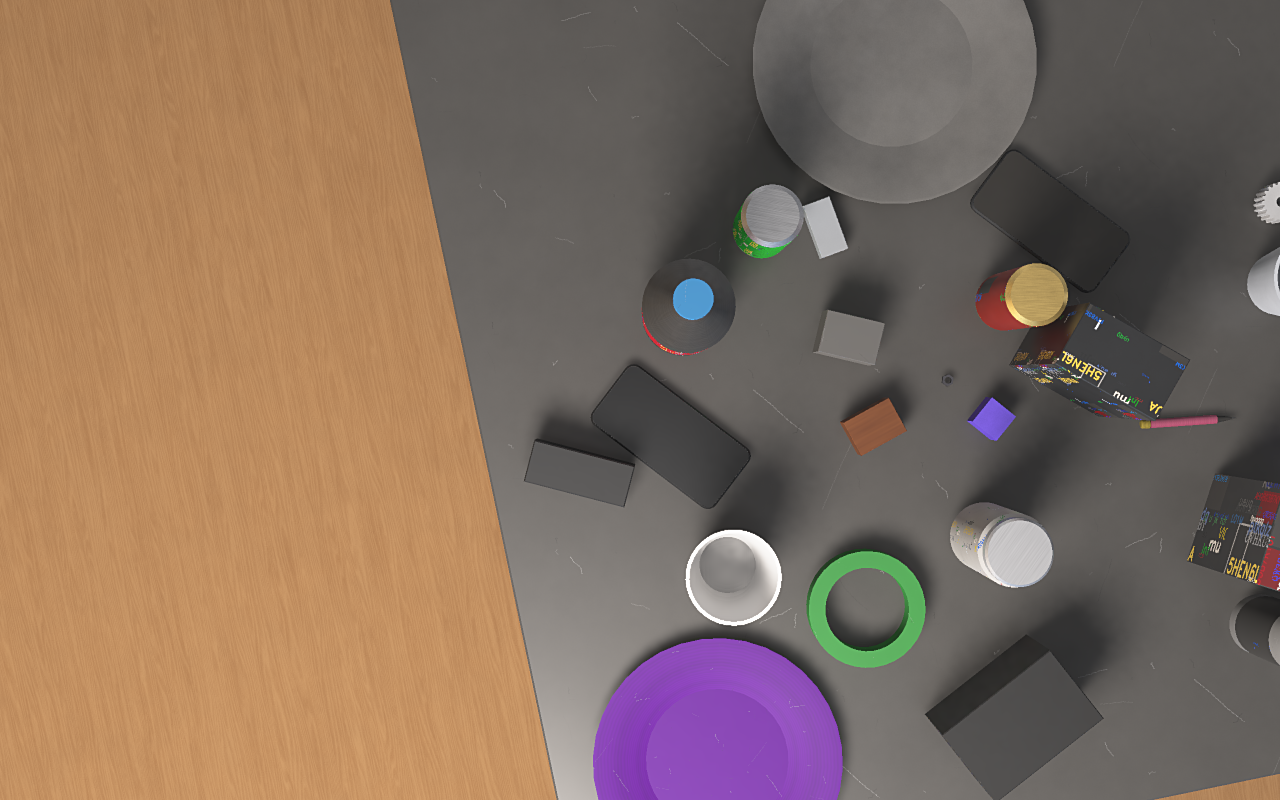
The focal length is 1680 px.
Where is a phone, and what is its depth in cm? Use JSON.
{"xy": [1050, 221], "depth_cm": 153.8}
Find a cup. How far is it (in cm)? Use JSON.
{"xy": [733, 577], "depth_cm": 154.7}
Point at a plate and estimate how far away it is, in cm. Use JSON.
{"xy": [894, 90], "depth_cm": 154.1}
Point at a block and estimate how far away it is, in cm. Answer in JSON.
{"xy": [579, 472], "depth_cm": 150.8}
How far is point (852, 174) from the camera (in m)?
1.530
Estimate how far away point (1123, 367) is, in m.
1.375
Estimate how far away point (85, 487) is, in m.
2.393
